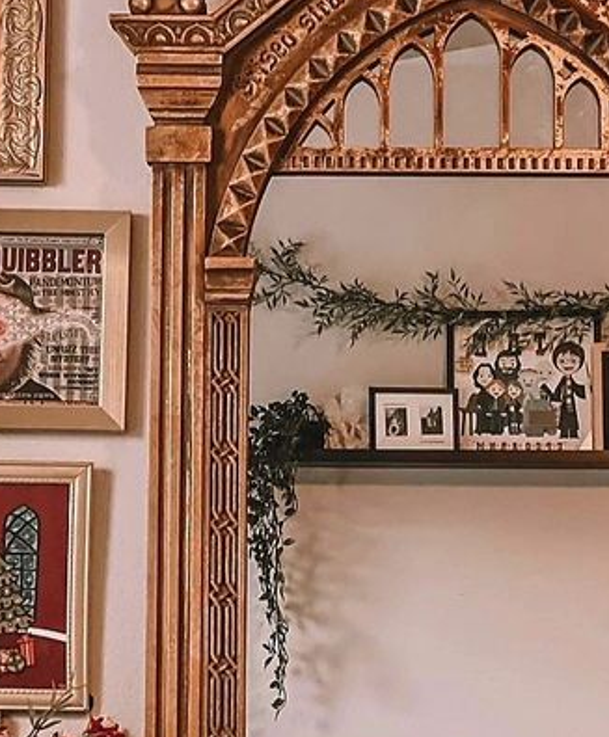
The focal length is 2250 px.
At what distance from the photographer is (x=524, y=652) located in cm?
241

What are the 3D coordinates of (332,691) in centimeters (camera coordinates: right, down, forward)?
(3, 35, 241)

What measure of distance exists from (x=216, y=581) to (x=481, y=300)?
42cm

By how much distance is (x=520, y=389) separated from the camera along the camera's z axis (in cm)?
244

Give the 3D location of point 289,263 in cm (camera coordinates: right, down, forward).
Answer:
(-2, -12, 248)

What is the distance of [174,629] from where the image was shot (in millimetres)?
2435

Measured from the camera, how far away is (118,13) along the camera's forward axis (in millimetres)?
2624

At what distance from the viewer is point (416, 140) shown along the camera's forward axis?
2.49 metres

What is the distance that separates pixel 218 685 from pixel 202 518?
182 millimetres

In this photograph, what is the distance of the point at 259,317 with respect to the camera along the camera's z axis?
248 centimetres

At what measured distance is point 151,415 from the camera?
8.12ft

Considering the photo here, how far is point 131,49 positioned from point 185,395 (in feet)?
1.28

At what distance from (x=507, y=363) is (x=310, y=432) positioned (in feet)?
0.75

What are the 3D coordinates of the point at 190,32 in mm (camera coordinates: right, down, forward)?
(-124, -368, 2499)

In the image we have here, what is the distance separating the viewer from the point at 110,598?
2.53 metres

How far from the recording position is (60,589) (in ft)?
8.29

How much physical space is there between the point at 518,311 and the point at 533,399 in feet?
0.32

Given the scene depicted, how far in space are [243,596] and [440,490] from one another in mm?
242
